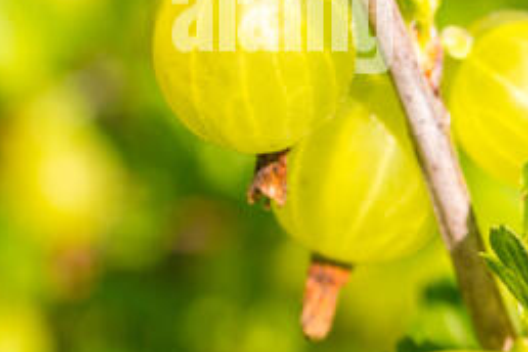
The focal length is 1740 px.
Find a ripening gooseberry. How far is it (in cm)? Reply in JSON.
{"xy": [355, 197], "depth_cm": 16.2}
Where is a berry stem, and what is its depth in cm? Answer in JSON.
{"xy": [420, 115], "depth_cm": 15.4}
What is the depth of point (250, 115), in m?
0.146
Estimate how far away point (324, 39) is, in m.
0.146
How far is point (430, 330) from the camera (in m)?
0.195
